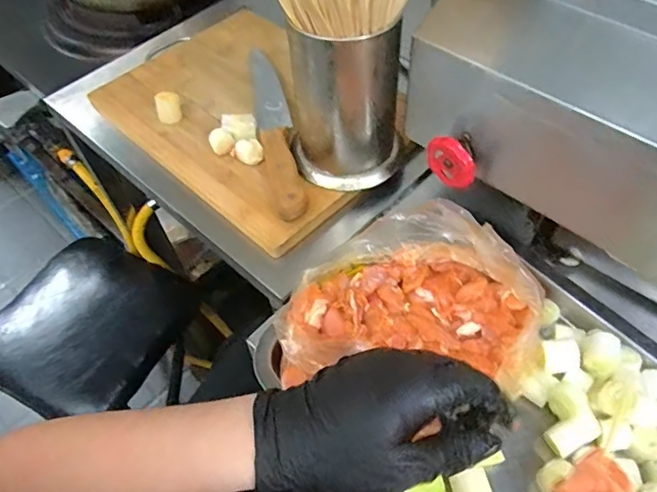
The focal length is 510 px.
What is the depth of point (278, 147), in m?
0.547
